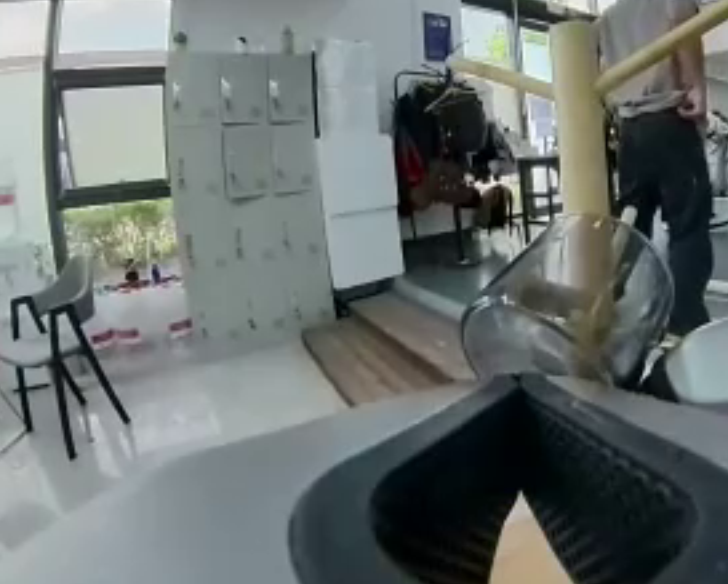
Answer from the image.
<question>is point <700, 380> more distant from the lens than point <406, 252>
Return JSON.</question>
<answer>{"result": false}</answer>
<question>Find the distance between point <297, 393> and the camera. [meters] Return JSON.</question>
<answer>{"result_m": 2.23}</answer>
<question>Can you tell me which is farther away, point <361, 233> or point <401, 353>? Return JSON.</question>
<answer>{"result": "point <361, 233>"}</answer>
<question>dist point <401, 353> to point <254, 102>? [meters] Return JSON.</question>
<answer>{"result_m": 1.75}</answer>
